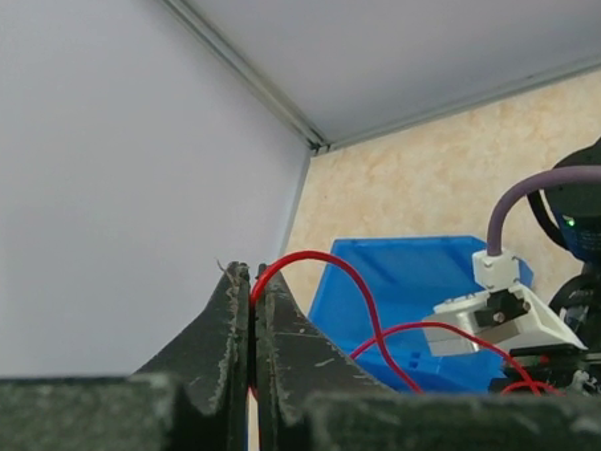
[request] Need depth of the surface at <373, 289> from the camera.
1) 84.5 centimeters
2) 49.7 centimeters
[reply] 1
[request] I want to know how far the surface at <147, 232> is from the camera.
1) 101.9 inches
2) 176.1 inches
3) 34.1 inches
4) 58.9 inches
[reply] 3
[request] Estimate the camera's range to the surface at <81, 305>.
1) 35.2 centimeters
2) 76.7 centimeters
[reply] 2
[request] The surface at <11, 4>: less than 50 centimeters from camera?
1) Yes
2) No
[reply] 2
